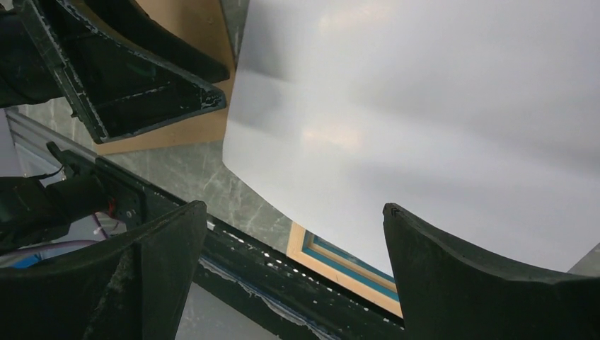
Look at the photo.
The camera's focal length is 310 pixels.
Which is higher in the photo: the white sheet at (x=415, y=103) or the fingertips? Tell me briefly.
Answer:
The white sheet at (x=415, y=103) is higher in the photo.
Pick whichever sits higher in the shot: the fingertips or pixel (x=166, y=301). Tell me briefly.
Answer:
The fingertips are higher in the shot.
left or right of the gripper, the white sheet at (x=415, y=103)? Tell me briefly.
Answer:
Right, as far as I can tell.
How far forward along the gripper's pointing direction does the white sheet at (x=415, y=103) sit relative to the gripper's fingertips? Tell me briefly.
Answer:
Something like 9.8 centimeters.
